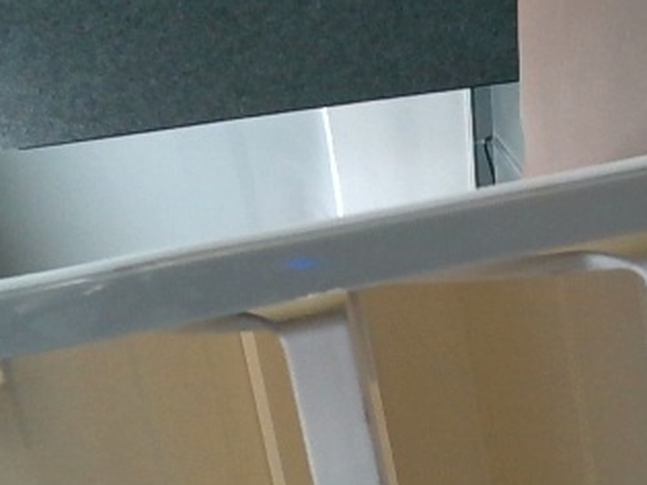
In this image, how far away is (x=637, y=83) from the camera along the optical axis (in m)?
0.370

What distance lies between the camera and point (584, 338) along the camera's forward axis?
0.201m

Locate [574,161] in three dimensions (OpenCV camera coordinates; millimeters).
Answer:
(155, -50, 480)

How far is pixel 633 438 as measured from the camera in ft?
0.548

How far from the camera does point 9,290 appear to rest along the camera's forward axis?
135 millimetres

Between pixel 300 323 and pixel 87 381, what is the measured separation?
7.6cm

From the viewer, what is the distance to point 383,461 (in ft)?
0.466

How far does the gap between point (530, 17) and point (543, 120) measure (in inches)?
2.70

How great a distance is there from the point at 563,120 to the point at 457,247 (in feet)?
1.267

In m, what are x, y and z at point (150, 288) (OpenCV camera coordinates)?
(-0.028, 0.008, 0.133)

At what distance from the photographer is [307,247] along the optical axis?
0.132 metres

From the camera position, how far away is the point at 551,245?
5.19 inches

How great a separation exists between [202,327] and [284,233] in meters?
0.022

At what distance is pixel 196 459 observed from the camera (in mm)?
272

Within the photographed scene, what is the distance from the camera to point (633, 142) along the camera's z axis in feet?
1.259

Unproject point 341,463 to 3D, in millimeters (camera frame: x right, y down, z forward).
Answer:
(3, 39, 139)

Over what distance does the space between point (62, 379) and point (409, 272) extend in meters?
0.089
